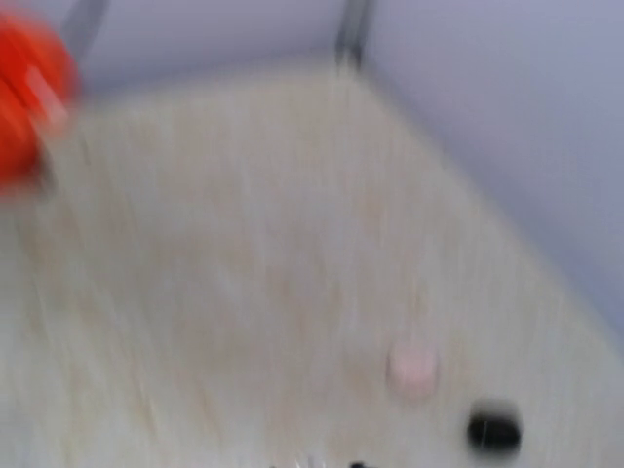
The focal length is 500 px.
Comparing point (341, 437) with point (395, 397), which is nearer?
point (341, 437)

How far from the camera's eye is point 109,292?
1.566 ft

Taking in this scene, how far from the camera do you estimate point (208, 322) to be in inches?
18.80

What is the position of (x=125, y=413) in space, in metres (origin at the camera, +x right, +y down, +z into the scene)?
(-0.157, 0.155, 0.402)

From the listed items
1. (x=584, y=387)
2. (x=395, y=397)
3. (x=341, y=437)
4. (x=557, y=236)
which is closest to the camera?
(x=341, y=437)

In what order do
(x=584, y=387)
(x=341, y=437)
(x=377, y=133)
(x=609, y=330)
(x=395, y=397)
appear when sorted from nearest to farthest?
(x=341, y=437) → (x=395, y=397) → (x=584, y=387) → (x=609, y=330) → (x=377, y=133)

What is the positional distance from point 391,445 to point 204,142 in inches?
17.27

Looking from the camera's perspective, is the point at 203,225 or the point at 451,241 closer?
the point at 203,225

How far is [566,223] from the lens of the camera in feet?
2.051

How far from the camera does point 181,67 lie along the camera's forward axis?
75.5 cm

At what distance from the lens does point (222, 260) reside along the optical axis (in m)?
0.530

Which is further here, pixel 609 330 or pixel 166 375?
pixel 609 330

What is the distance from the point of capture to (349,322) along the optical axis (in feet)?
1.672

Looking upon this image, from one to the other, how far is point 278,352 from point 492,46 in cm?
50.6

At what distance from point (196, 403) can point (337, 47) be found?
2.326ft

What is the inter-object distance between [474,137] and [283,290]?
40.2 centimetres

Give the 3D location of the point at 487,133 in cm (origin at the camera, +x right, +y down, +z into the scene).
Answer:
(26.6, -14.9, 70.1)

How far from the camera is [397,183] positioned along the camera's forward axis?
2.194 ft

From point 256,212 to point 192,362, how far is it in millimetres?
205

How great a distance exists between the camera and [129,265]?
1.647ft

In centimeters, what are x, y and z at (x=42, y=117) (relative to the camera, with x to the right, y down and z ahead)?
(-7.6, -3.3, 13.0)

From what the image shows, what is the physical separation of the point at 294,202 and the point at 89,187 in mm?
249

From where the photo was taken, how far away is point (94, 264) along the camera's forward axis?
493 mm
